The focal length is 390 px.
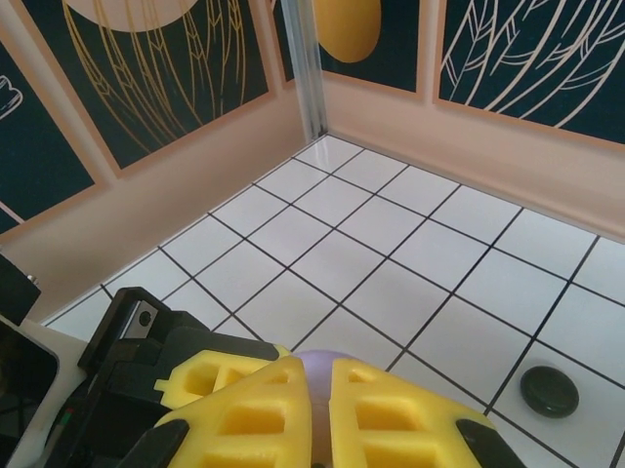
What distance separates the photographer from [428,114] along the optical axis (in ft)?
2.096

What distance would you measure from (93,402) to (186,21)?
60.5 centimetres

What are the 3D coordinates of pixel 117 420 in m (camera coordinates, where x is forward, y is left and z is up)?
(0.125, 0.064, -0.060)

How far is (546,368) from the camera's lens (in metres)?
0.382

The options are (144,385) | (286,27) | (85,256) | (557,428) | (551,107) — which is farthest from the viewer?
(286,27)

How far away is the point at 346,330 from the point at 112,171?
16.86 inches

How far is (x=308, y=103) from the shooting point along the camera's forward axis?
2.622 ft

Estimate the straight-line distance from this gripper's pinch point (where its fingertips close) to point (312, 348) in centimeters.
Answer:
37.4

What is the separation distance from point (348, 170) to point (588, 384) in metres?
0.467

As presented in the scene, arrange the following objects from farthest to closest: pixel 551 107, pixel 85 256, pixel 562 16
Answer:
pixel 85 256 > pixel 551 107 > pixel 562 16

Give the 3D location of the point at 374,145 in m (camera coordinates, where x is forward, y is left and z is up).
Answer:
(0.746, -0.120, 0.179)

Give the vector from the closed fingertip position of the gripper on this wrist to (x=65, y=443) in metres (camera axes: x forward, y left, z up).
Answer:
(0.023, 0.077, -0.028)

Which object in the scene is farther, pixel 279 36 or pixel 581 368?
pixel 279 36

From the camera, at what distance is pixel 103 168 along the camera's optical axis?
1.904ft

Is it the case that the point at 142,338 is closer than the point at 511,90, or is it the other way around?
the point at 142,338

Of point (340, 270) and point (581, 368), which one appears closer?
point (581, 368)

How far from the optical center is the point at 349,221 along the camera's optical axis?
0.601 meters

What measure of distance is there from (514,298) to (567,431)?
0.495 feet

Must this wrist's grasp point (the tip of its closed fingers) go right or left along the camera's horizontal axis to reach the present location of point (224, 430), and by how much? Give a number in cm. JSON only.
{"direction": "left", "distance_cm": 1.8}

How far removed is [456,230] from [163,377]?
19.85 inches

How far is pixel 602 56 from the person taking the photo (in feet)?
1.407

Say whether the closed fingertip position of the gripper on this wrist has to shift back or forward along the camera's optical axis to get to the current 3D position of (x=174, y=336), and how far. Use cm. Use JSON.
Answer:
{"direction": "forward", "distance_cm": 4.0}

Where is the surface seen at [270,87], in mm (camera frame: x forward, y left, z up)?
(736, 79, 289)

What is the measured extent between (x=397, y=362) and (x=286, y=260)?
0.215 meters

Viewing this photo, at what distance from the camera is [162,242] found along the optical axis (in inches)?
24.93

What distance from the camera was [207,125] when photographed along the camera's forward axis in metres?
0.673

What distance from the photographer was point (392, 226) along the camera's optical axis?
1.903 ft
